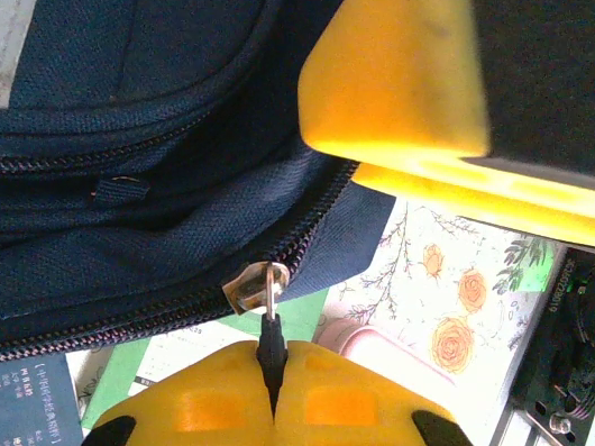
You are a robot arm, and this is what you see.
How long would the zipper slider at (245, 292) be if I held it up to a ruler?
13 millimeters

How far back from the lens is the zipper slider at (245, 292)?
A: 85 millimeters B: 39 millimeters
A

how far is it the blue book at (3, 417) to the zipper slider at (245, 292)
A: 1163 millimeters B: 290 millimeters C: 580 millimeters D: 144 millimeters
D

